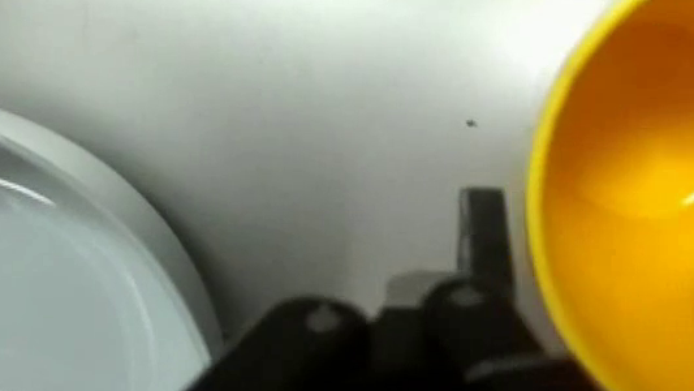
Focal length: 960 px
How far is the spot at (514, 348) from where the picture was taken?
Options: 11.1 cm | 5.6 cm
11.1 cm
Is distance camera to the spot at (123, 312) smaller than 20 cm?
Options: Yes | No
No
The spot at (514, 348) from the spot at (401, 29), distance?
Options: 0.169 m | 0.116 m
0.169 m
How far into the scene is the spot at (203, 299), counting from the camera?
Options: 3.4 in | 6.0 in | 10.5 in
10.5 in
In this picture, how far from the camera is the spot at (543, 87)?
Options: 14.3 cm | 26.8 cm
26.8 cm
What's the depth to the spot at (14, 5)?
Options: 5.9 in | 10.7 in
10.7 in
